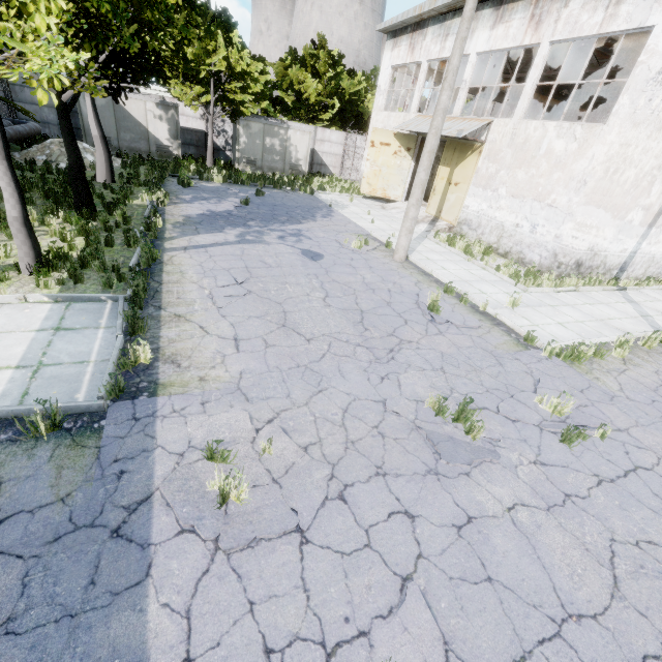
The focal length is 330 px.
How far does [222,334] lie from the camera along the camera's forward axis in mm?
6352

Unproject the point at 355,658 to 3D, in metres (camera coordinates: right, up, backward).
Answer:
(0.20, -2.71, -2.74)

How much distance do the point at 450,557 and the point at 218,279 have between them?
7254 millimetres

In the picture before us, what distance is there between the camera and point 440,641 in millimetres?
2859

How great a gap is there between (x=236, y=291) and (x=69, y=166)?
7090mm

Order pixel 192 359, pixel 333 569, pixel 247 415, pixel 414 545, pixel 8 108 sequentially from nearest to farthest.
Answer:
1. pixel 333 569
2. pixel 414 545
3. pixel 247 415
4. pixel 192 359
5. pixel 8 108

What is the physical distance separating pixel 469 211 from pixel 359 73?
21146 millimetres

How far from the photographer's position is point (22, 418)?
13.5 feet

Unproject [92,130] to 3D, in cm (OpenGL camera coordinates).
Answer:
(-1000, 839, -1388)

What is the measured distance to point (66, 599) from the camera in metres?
2.75

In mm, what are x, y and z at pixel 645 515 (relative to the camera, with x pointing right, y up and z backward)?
(4215, -2471, -4430)

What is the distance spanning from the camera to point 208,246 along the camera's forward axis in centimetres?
1020

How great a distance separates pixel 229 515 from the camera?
3.53 meters

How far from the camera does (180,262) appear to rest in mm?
8867

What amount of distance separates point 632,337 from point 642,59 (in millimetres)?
9108

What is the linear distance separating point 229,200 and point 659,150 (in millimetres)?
16777

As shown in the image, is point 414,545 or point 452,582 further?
point 414,545

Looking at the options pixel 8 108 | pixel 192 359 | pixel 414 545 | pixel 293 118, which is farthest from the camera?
pixel 293 118

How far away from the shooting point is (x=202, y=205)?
1430 centimetres

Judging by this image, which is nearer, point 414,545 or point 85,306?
point 414,545

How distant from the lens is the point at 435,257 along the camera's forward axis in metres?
13.5

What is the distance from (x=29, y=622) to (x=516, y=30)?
21.6 metres

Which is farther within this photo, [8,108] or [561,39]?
[8,108]
